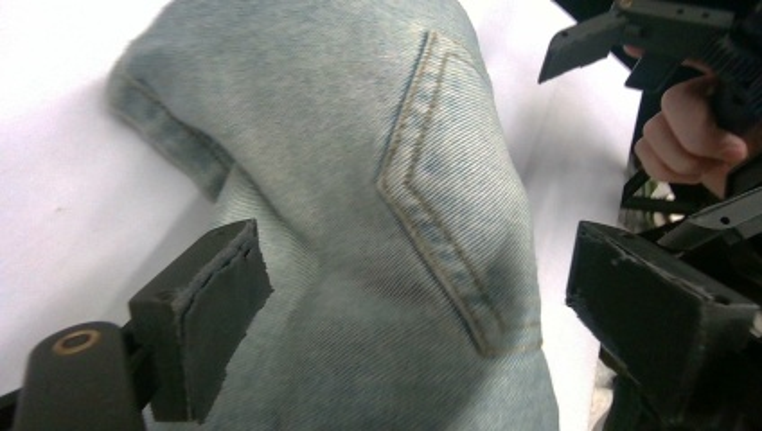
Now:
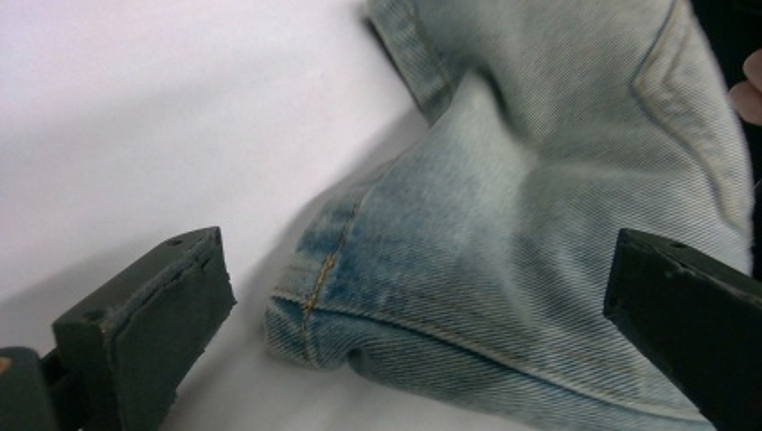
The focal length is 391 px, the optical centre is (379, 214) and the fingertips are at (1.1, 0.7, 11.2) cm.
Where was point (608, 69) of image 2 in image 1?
[352, 164]
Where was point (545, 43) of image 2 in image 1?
[283, 135]
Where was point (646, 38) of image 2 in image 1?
[383, 121]
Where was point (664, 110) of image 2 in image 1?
[411, 219]
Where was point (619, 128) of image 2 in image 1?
[377, 237]
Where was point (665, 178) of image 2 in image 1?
[415, 320]
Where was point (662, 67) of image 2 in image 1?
[403, 162]
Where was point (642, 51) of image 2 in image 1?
[381, 139]
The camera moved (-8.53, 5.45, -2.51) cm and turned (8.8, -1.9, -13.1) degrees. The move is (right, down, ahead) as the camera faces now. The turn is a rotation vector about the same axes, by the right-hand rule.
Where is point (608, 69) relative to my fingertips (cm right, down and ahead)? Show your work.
Same point in image 1: (352, 164)
Lens distortion: small
With the camera's turn undone = (352, 164) rotated by (-8.8, 1.9, 13.1) degrees = (370, 221)
Disparity in x = 370 − 608 = -238 px
Pixels from centre = 370 − 379 = -9 px
Depth = (focal length × move right − pixels from centre × move ahead) ÷ disparity = (391 × (-8.53) − (-9) × (-2.51)) ÷ (-238) = (-3335.23 − 22.59) ÷ (-238) = -3357.82 ÷ (-238) = 14.1 cm
Right of the camera ≈ 8.4 cm
Down from the camera ≈ -5.3 cm
Offset = (right, down, depth) − fingertips = (8.4, -5.3, 14.1) − (1.1, 0.7, 11.2) = (7.3, -6.0, 2.9) cm
Is that point where the fingertips would close? no
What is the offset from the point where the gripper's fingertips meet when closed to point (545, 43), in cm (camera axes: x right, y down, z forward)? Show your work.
Same point in image 1: (283, 135)
Lens distortion: small
With the camera's turn undone = (283, 135) rotated by (-8.8, 1.9, 13.1) degrees = (312, 178)
Disparity in x = 312 − 545 = -233 px
Pixels from centre = 312 − 379 = -67 px
Depth = (focal length × move right − pixels from centre × move ahead) ÷ disparity = (391 × (-8.53) − (-67) × (-2.51)) ÷ (-233) = (-3335.23 − 168.17) ÷ (-233) = -3503.4 ÷ (-233) = 15.0 cm
Right of the camera = (x − centre x) × depth ÷ focal length = (545 − 379) × 15.0 ÷ 391 = 6.4 cm
Down from the camera = (y − centre y) × depth ÷ focal length = (43 − 214) × 15.0 ÷ 391 = -6.6 cm
Offset = (right, down, depth) − fingertips = (6.4, -6.6, 15.0) − (1.1, 0.7, 11.2) = (5.3, -7.3, 3.8) cm
Is that point where the fingertips would close? no
